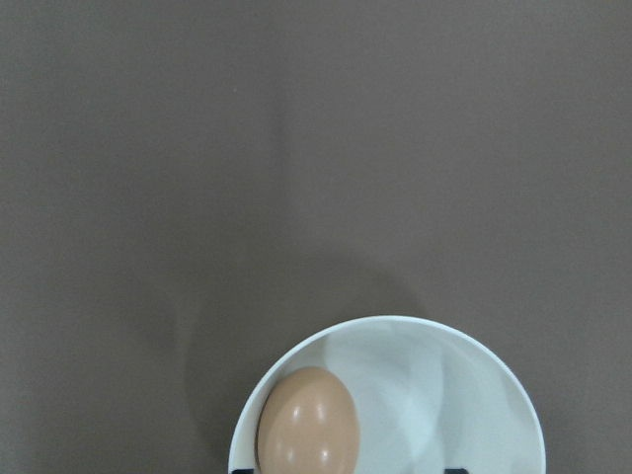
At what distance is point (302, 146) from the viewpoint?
211 mm

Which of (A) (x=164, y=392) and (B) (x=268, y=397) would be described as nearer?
(B) (x=268, y=397)

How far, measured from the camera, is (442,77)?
21.0 cm

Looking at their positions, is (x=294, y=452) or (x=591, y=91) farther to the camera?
(x=591, y=91)

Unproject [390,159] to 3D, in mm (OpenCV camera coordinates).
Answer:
(34, -37, 212)

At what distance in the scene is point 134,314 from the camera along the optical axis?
0.21 meters

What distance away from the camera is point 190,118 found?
0.688 ft

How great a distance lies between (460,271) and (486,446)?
0.251 ft

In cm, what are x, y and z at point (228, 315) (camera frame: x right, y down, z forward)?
(-4.1, 3.5, 21.5)

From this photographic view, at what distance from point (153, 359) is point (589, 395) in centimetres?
20.8

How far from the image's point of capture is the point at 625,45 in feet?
0.69

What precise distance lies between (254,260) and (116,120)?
0.293 ft

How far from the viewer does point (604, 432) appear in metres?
0.22

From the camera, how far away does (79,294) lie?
21.3cm

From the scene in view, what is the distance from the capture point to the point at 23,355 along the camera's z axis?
21.4 centimetres

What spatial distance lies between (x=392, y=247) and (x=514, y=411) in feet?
0.28

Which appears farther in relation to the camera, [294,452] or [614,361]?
[614,361]

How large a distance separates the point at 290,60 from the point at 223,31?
33mm

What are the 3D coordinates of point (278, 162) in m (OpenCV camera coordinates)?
(-0.017, -0.036, 0.211)

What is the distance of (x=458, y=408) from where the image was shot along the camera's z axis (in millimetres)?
209

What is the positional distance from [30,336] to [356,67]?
7.71 inches
